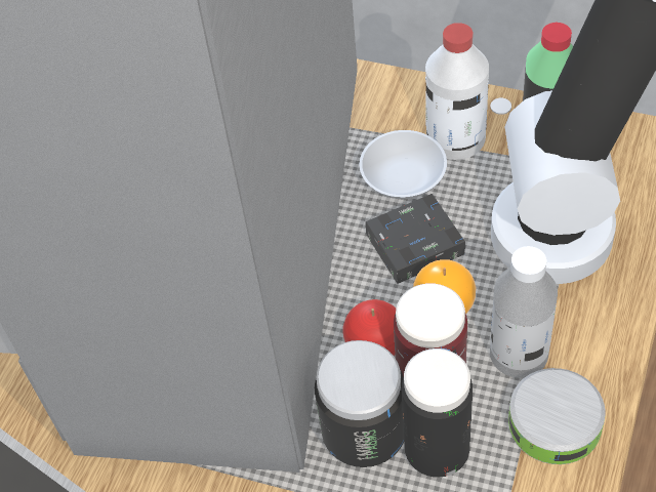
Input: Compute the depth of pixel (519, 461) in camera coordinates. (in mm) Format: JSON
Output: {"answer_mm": 1085}
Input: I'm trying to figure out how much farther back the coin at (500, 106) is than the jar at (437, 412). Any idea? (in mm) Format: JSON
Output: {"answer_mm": 359}
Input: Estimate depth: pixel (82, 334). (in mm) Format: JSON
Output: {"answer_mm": 930}
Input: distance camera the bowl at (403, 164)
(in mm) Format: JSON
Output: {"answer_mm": 1296}
